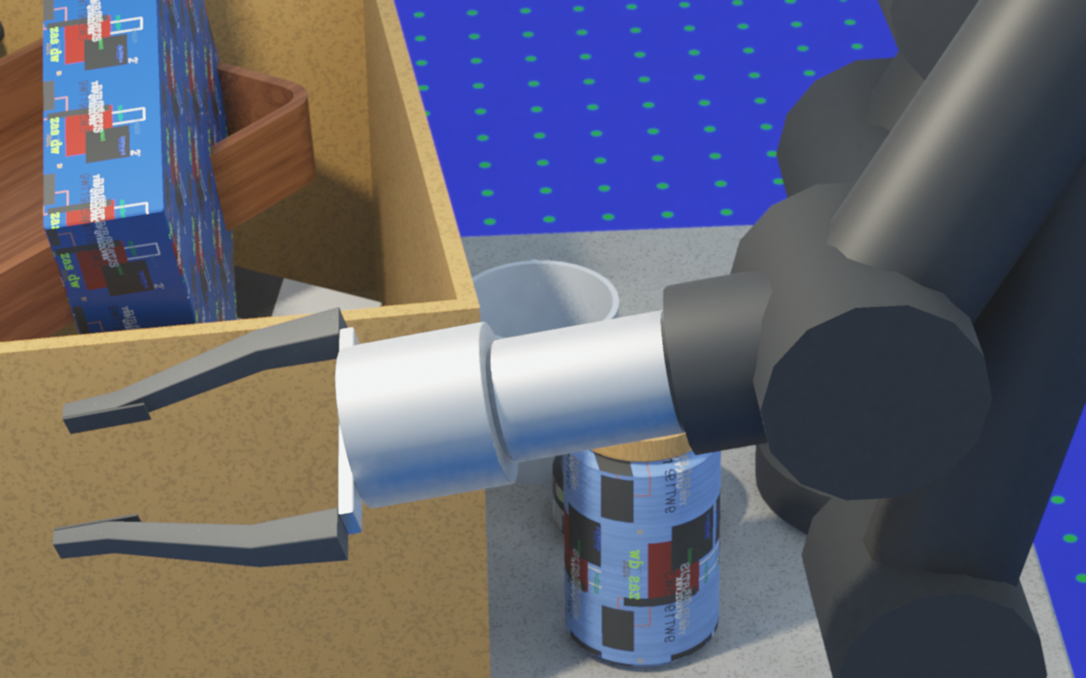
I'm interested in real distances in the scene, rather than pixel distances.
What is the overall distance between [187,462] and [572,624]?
0.23 m

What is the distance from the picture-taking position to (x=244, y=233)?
1958 mm

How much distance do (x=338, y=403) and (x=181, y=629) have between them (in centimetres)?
28.2

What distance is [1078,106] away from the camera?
4.290ft

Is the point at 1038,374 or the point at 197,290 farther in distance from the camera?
the point at 197,290

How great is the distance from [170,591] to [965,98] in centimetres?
48.2

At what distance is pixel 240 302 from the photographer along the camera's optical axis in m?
1.82

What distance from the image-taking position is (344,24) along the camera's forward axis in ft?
6.24

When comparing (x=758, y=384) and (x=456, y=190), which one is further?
(x=456, y=190)

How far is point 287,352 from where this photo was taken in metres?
1.43

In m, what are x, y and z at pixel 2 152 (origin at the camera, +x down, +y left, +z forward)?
(-0.097, 0.281, 1.818)

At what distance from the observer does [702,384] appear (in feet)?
4.41

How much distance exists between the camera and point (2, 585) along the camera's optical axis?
158.4cm

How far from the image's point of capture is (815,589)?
1.50m

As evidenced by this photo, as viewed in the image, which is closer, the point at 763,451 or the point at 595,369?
the point at 595,369

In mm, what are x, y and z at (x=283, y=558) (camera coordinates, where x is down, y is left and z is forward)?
(86, 101, 1364)

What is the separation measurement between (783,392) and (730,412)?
0.03m
